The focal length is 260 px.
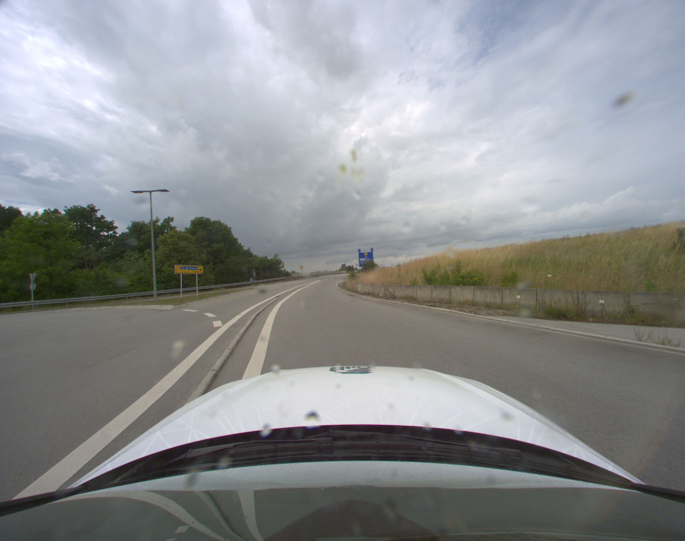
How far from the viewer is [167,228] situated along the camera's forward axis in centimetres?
4297

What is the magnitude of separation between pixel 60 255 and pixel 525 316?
36254 millimetres

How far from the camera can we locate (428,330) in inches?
250

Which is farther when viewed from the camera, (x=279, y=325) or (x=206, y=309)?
(x=206, y=309)

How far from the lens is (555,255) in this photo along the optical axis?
12.8 metres

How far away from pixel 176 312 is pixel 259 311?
4.80m

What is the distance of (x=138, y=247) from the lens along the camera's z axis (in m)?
39.8

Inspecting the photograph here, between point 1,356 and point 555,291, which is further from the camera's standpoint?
point 555,291

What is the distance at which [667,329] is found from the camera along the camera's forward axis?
17.9 ft

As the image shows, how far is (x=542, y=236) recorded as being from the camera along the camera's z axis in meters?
18.3

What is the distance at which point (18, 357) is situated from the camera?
17.7 ft

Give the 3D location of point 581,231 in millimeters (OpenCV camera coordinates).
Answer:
(14861, -2360, 16245)

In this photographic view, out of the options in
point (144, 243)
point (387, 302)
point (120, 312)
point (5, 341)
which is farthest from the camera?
point (144, 243)

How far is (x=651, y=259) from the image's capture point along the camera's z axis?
10.3 meters

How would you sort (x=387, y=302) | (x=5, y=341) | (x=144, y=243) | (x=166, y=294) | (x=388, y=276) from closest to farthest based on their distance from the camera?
(x=5, y=341) < (x=387, y=302) < (x=388, y=276) < (x=166, y=294) < (x=144, y=243)

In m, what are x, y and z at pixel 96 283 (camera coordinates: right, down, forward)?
(-24.69, 1.41, 25.24)

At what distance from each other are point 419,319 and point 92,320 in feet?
44.2

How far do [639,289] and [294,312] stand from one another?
35.5 ft

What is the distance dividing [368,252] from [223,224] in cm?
3223

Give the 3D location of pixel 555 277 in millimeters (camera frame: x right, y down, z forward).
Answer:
(8764, 350, 10765)

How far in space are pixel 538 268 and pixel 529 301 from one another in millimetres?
5347

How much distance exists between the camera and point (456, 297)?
10553 mm

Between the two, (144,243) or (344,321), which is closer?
(344,321)
